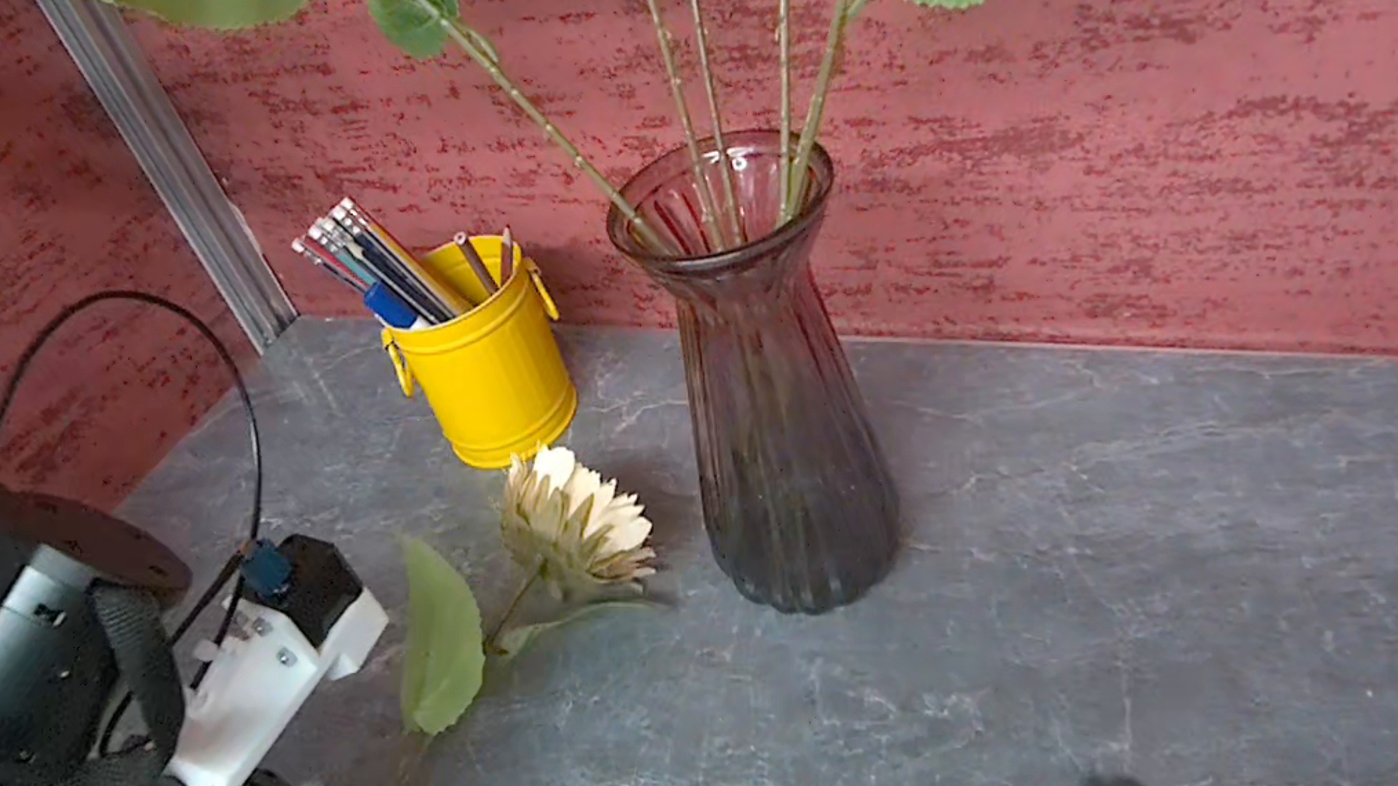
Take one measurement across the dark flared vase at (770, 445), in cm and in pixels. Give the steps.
True span ≈ 21.9 cm
Opposite edges: (710, 150), (804, 612)
Apparent span = √((804 − 710)² + (612 − 150)²) = 471 px
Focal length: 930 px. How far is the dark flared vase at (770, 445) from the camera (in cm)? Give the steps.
Distance from the camera = focal length × true span / apparent span = 930 × 21.9 / 471 = 43.2 cm
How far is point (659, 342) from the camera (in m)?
0.686
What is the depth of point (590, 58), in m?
0.604
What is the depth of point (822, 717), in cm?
43.5
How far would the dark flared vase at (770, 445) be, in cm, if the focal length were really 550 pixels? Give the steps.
Distance from the camera = focal length × true span / apparent span = 550 × 21.9 / 471 = 25.6 cm
